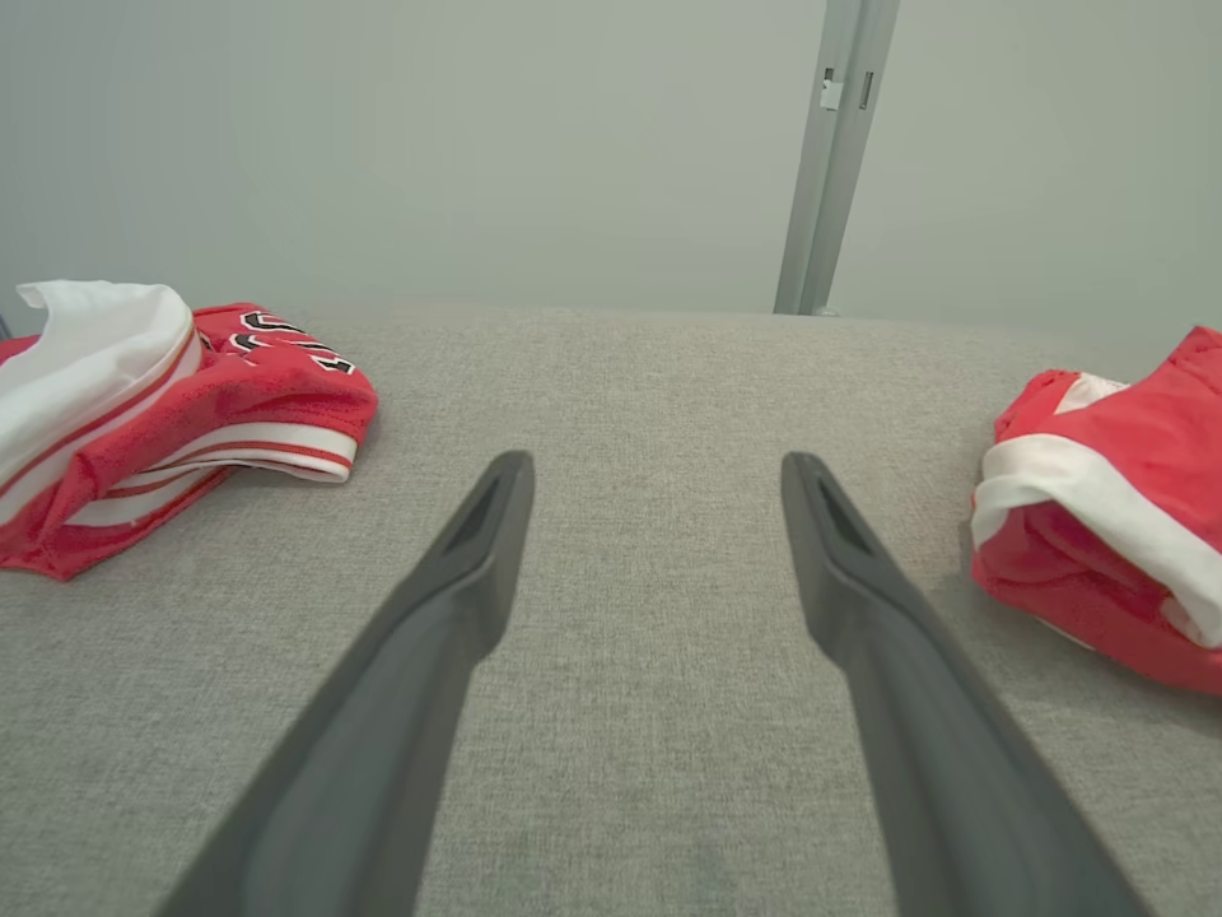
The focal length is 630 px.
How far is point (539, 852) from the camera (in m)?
0.15
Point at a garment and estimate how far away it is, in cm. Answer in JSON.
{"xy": [1211, 535], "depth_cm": 17.3}
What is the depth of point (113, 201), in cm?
59.4
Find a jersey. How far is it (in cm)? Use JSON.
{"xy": [129, 409], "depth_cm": 20.7}
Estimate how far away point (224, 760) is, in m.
0.16
